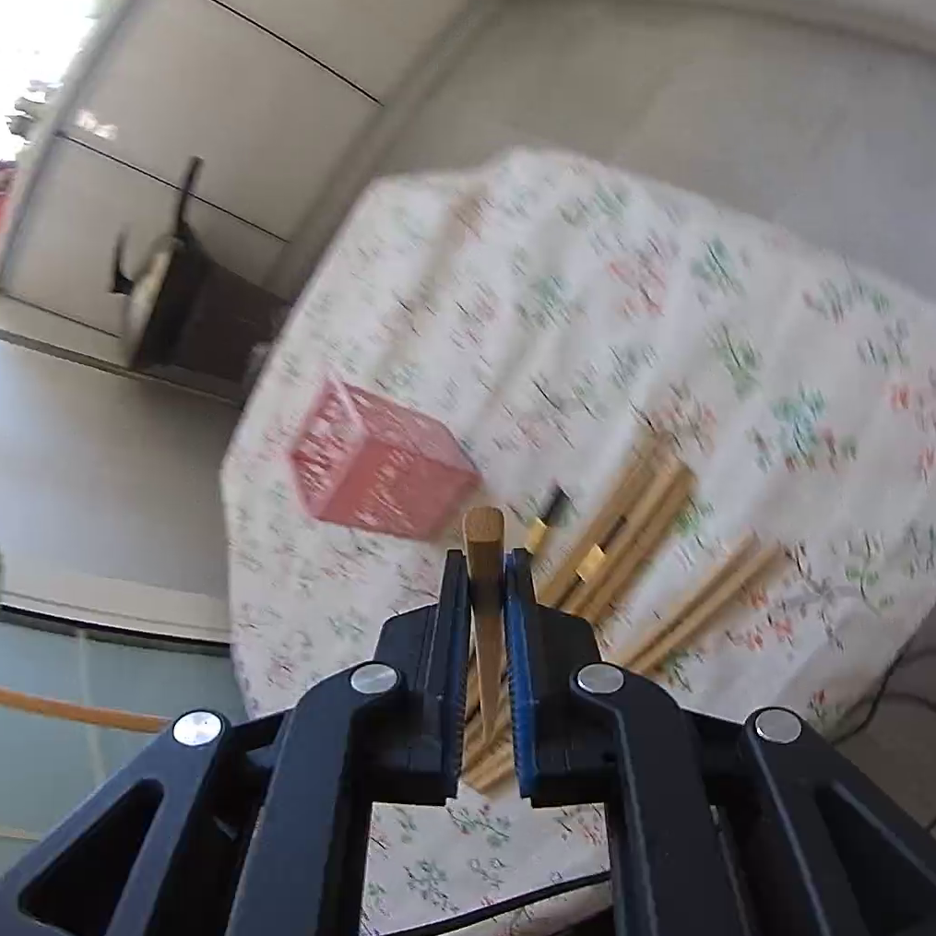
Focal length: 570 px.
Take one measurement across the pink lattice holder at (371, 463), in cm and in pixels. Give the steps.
Physical size: about 12.3 cm
Edge pixels: (298, 436), (458, 502)
Size in pixels = sqrt((458 - 298)^2 + (502 - 436)^2) = 173 px
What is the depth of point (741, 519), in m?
0.260
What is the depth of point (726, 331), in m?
0.291
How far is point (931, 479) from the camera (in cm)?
19.7
